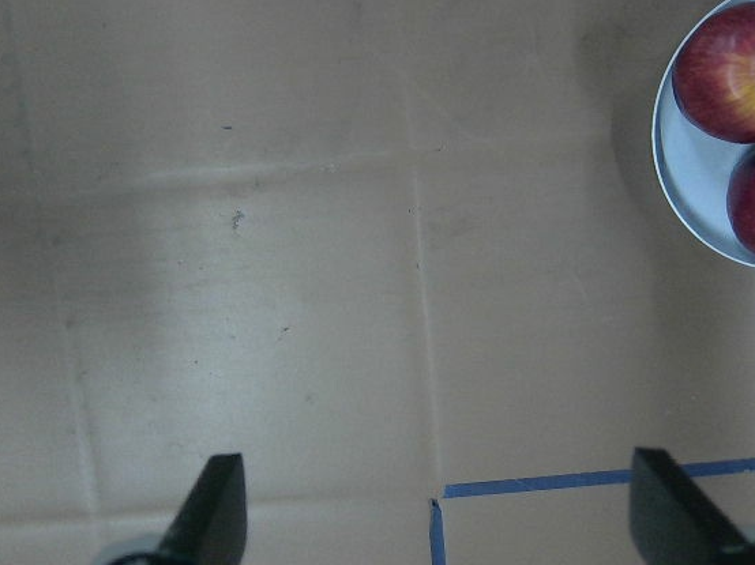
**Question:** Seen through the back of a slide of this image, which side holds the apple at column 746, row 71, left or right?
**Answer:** left

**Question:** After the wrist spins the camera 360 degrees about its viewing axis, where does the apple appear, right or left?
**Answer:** right

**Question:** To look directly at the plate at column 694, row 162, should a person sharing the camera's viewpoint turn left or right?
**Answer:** right

